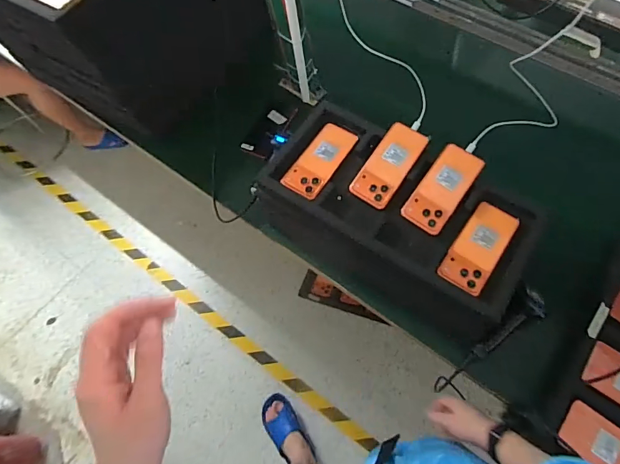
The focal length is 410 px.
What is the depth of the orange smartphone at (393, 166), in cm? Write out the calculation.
Edges: (413, 129), (365, 202)
Actual size across the view ≈ 16.2 cm
Apparent size = √((413 - 365)² + (202 - 129)²) = 87 px
Distance from the camera = focal length × actual size / apparent size = 410 × 16.2 / 87 = 76.3 cm
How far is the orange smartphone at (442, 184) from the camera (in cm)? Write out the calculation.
Edges: (468, 152), (416, 226)
Actual size across the view ≈ 16.1 cm
Apparent size = √((468 - 416)² + (226 - 152)²) = 90 px
Distance from the camera = focal length × actual size / apparent size = 410 × 16.1 / 90 = 73.3 cm
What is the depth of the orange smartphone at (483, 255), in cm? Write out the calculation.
Edges: (500, 209), (455, 286)
Actual size across the view ≈ 15.1 cm
Apparent size = √((500 - 455)² + (286 - 209)²) = 89 px
Distance from the camera = focal length × actual size / apparent size = 410 × 15.1 / 89 = 69.6 cm
